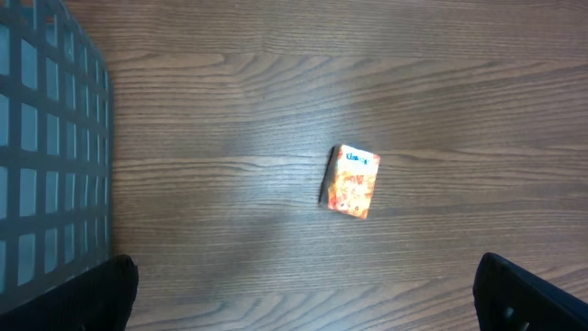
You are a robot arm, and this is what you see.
### For my lab report, what is the width of the orange box? I need it in centimeters. Reply in plain English.
I'd estimate 5.6 cm.

### How far from the camera would you say the orange box is? I need it in centimeters. Reply in plain English.
It's roughly 33.6 cm from the lens.

